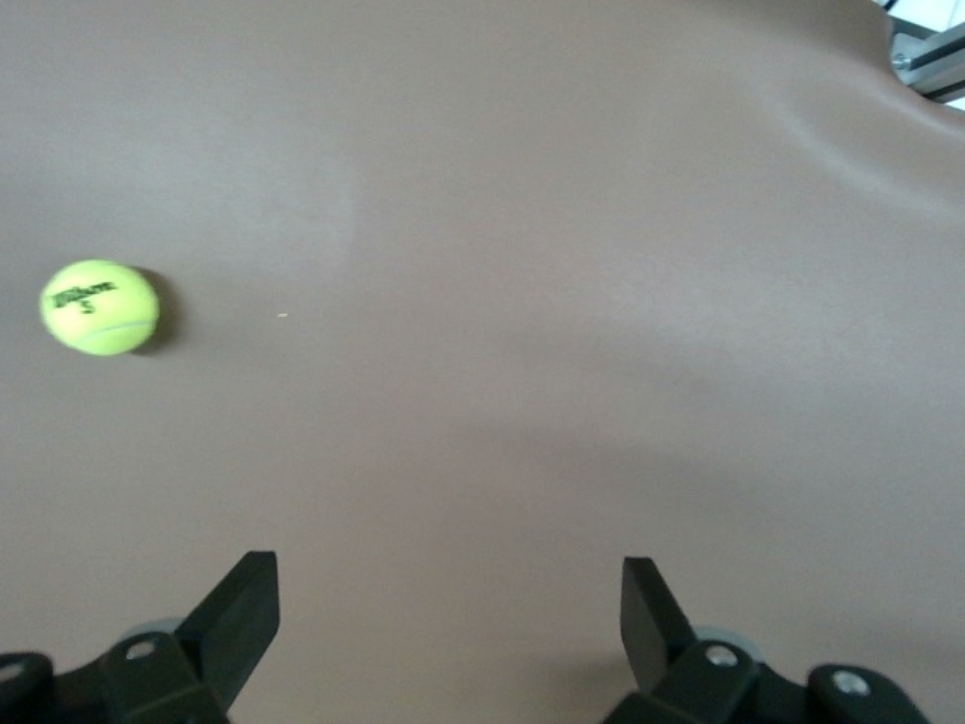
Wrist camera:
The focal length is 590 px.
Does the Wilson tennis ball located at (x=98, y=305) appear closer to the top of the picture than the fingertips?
yes
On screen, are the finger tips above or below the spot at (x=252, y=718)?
above
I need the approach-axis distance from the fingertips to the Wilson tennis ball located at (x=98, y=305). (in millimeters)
roughly 243 millimetres
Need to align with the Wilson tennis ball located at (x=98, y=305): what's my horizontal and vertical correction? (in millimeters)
258 millimetres to the left / 85 millimetres up
